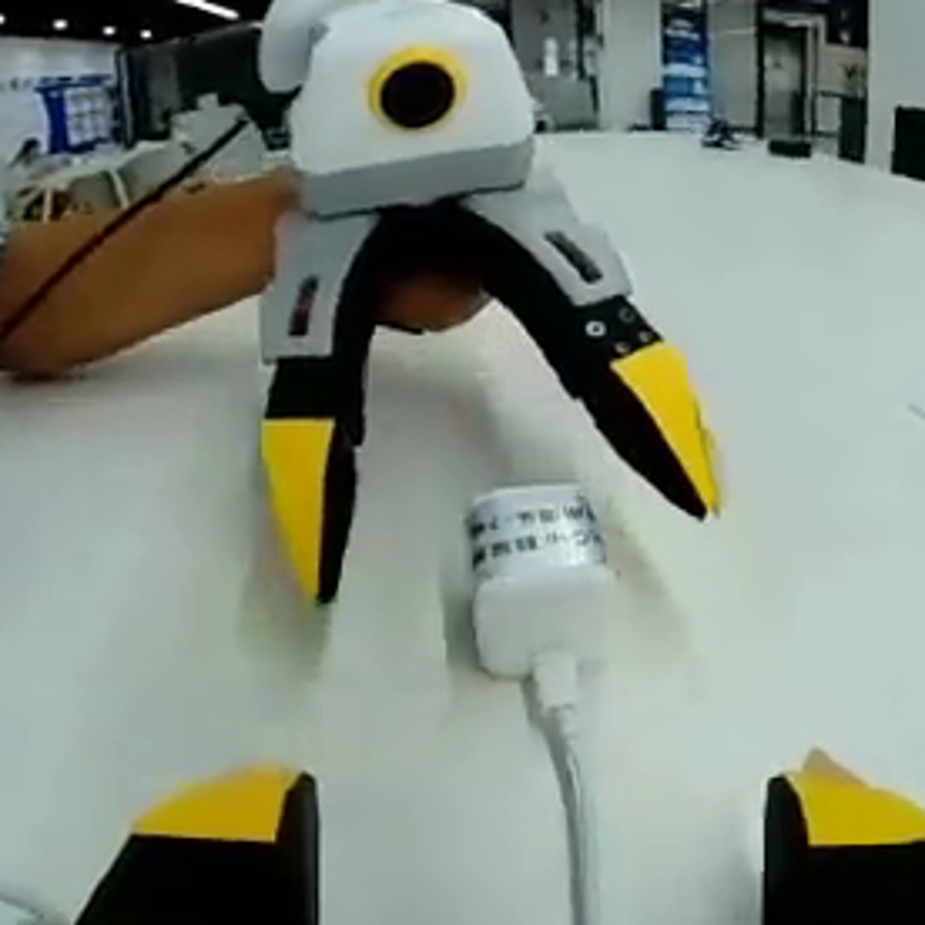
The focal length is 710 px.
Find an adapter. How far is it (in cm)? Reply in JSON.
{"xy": [534, 571], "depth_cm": 16.4}
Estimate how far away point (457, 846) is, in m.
0.132
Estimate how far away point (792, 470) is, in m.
0.260
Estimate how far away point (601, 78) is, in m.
6.151
